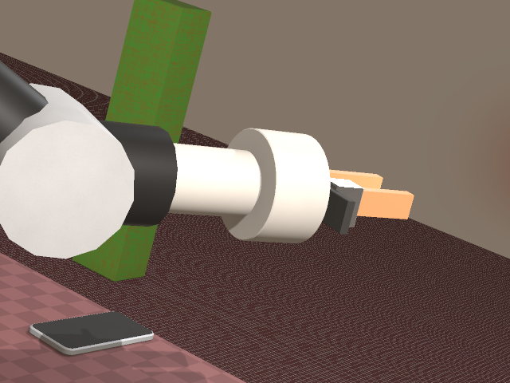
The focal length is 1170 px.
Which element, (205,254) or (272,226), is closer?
(272,226)

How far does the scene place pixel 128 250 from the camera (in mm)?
3717

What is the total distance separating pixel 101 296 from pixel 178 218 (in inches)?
43.62

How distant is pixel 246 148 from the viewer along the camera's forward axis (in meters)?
0.768

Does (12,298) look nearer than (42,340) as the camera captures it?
No

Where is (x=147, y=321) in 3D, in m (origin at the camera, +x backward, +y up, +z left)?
(-3.458, -0.384, 0.318)

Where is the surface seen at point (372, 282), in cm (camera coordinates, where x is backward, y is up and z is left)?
(-449.6, -34.6, -45.0)

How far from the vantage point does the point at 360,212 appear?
0.791 meters

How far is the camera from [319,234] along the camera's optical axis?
497.4 cm

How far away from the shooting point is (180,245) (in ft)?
14.084

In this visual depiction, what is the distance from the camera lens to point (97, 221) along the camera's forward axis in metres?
0.668

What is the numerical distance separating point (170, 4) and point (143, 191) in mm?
2908

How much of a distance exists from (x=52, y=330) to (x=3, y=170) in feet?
2.214

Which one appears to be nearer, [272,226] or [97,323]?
[272,226]

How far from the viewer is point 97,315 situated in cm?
136.5

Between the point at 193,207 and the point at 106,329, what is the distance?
2.075 feet

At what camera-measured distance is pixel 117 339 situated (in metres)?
1.311
